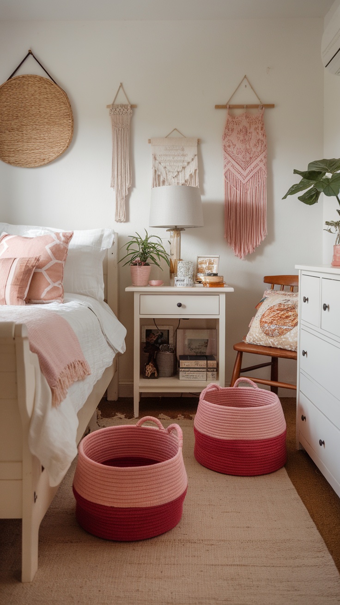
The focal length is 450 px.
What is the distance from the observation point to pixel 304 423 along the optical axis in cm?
190

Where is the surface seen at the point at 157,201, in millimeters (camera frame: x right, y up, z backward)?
(-73, 577, -2549)

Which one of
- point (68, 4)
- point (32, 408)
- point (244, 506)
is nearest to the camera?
point (32, 408)

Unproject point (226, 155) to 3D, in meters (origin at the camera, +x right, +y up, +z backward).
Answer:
(0.35, 0.92, -2.79)

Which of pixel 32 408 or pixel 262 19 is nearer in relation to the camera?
pixel 32 408

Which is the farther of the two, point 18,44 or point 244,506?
point 18,44

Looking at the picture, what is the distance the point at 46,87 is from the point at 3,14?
482mm

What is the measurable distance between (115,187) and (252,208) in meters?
0.87

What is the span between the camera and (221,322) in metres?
2.48

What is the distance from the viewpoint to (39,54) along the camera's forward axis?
2789mm

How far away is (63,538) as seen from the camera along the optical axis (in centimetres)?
133

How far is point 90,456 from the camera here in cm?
157

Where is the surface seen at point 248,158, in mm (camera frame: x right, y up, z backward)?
(490, 901, -2793)

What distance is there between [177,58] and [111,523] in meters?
2.64

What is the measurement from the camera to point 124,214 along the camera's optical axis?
282cm

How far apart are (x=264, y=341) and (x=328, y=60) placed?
58.0 inches

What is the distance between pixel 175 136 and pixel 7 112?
107 centimetres

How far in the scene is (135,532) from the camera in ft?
4.32

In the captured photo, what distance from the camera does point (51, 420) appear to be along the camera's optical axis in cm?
113

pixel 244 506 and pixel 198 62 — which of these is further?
pixel 198 62

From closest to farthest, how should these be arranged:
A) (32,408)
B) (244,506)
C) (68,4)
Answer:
(32,408), (244,506), (68,4)

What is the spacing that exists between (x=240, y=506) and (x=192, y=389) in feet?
3.27

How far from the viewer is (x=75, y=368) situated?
147 cm
